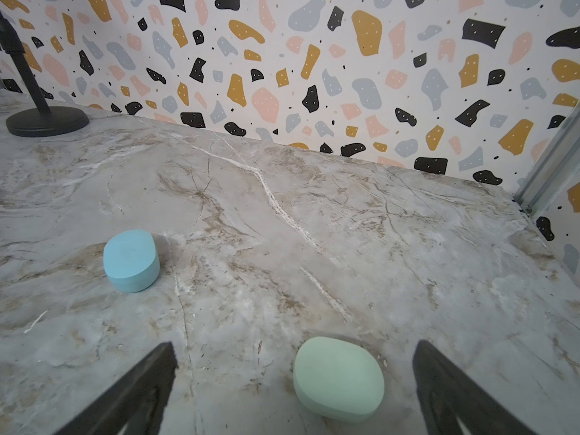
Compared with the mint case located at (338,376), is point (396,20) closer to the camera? no
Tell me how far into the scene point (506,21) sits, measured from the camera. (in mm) The camera sees point (506,21) at a depth of 320 millimetres.
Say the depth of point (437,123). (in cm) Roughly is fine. Measured from the camera, point (437,123) is 41 centimetres away.
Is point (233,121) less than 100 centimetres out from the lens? yes
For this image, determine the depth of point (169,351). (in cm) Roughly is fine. The distance from the camera to point (169,351) is 9 centimetres.
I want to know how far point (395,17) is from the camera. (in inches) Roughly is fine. In camera coordinates, point (395,17) has a depth of 14 inches.
